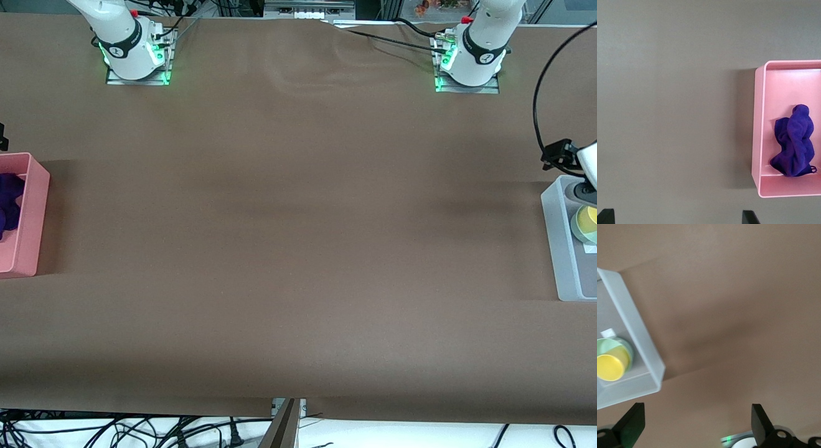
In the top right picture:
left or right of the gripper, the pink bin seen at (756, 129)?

Right.

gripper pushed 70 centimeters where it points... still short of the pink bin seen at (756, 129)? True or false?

False.

